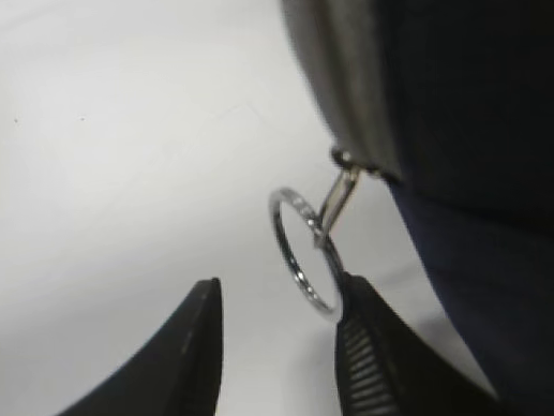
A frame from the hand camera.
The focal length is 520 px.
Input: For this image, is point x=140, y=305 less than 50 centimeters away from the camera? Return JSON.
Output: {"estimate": true}
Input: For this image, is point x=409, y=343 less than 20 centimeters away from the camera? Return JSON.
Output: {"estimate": true}
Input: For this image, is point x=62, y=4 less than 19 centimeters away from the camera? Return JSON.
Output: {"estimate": false}
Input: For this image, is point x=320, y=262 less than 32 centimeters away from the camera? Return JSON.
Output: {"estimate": true}
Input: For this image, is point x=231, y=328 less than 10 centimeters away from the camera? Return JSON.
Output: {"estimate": false}
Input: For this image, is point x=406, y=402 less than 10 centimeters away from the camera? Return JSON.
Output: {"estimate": true}
